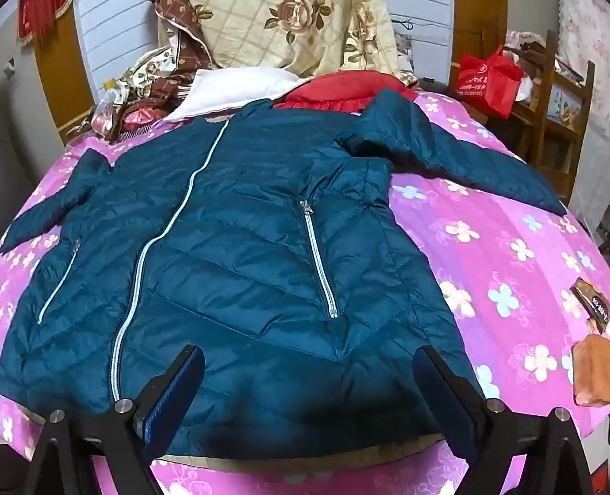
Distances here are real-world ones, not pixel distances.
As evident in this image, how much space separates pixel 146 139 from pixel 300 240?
71.0 centimetres

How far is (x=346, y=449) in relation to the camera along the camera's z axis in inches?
5.47

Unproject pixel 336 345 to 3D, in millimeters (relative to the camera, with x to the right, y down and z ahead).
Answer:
(24, 71, 188)

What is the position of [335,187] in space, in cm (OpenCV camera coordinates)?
(3.7, -7.3, 31.9)

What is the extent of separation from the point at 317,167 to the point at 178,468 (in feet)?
1.152

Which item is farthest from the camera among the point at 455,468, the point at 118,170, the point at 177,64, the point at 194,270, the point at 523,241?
the point at 177,64

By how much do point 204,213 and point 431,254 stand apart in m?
0.254

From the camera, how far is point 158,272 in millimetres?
230

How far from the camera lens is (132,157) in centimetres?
50.2

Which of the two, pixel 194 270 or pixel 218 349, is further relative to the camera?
pixel 194 270

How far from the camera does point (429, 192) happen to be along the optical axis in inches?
14.06

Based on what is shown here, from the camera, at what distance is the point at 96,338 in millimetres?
181

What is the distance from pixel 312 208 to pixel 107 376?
0.267 m

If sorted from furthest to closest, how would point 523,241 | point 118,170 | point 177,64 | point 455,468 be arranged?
point 177,64
point 118,170
point 523,241
point 455,468

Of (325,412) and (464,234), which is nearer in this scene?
(325,412)

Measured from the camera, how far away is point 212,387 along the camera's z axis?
6.48 inches

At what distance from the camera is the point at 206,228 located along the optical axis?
26.7 centimetres

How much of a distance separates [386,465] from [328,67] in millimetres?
1165

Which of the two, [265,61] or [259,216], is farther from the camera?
[265,61]

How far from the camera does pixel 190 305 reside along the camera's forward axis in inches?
8.41

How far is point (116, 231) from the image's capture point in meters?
0.285

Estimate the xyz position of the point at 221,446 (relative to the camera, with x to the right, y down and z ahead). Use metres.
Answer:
(-0.056, 0.130, 0.138)

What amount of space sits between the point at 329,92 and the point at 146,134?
58.3 cm
